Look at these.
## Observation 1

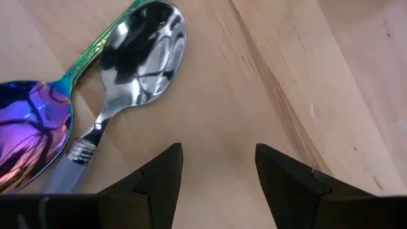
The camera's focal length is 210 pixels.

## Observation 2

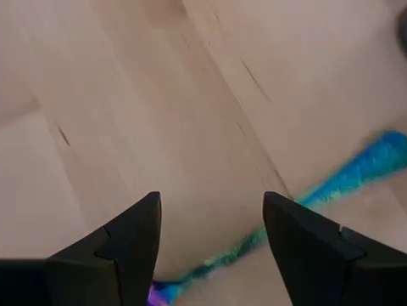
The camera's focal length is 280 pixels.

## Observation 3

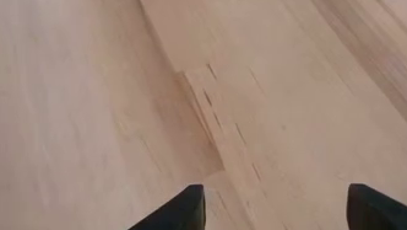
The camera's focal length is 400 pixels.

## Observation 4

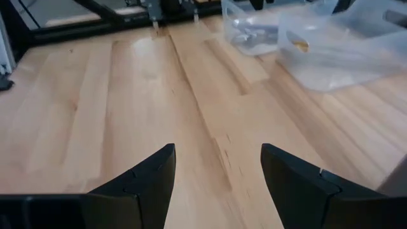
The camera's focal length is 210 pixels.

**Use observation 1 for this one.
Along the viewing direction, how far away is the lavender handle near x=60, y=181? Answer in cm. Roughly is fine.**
10

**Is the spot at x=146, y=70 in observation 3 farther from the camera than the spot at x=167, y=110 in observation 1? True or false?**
True

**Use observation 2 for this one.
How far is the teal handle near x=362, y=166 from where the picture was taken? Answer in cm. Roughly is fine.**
15

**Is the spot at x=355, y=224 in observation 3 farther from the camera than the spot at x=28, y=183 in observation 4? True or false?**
False

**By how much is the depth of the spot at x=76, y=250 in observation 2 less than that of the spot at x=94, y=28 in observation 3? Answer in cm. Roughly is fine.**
21

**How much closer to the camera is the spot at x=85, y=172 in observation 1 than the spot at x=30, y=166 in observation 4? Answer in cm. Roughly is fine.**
15

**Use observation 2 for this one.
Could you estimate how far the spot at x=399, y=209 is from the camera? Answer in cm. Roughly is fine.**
14

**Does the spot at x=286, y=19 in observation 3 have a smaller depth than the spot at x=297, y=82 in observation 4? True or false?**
True

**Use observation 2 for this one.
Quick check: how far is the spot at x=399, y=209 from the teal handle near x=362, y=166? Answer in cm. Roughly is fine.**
3

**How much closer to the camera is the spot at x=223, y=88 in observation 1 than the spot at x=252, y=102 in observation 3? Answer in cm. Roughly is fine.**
12

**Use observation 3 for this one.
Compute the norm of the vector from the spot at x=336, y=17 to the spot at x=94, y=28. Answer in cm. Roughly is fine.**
17

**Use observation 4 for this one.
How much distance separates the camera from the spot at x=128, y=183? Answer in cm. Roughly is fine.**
6

